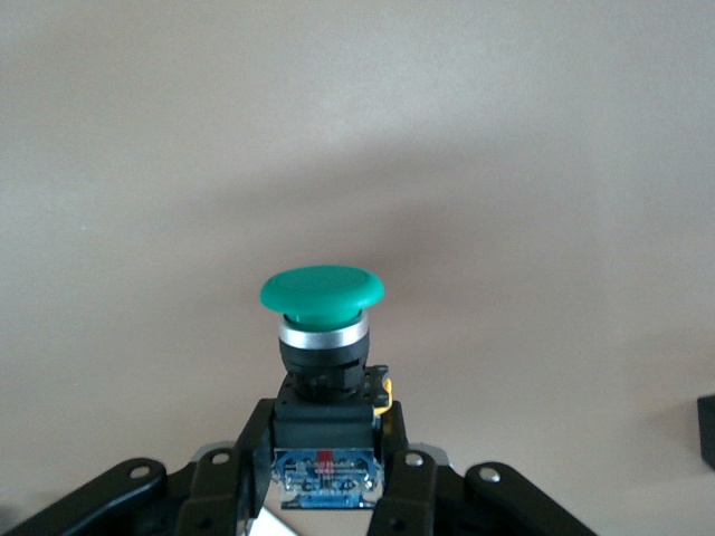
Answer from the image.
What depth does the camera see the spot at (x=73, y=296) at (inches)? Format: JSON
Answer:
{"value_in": 15.7}
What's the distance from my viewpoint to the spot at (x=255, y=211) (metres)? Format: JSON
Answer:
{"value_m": 0.369}
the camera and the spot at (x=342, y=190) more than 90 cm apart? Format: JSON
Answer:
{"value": false}
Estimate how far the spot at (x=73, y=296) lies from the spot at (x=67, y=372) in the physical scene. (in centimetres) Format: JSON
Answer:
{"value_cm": 8.4}
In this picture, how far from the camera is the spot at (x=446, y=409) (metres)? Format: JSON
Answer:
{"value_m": 0.421}
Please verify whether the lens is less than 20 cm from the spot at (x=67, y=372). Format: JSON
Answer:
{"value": false}
